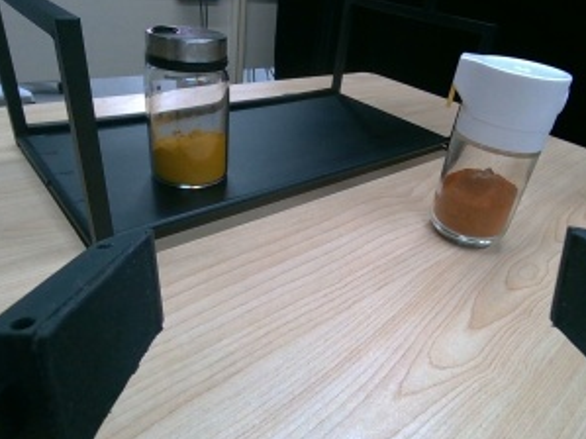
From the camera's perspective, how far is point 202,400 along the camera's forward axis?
8.61 inches

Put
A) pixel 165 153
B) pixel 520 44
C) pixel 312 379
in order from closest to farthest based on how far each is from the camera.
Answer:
pixel 312 379
pixel 165 153
pixel 520 44

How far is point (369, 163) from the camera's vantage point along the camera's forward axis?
1.558 feet

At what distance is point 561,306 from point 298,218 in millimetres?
297

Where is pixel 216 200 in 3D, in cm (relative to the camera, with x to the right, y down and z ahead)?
(-6.7, -1.6, 37.9)

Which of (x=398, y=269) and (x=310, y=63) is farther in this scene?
(x=310, y=63)

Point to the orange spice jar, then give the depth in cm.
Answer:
[494, 151], 33.6 cm

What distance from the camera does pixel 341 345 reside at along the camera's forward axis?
0.261 meters

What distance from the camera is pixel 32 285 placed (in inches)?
10.85

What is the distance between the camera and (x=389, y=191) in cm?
45.5

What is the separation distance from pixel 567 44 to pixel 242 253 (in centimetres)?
99.9

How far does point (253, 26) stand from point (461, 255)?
71.92 inches

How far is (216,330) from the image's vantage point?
26.1 centimetres

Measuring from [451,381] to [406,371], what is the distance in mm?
27

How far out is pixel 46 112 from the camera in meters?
0.514

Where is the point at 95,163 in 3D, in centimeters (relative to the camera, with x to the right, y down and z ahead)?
(-11.3, -3.2, 24.9)

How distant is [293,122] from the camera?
57.8 cm

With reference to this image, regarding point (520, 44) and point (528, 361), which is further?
point (520, 44)
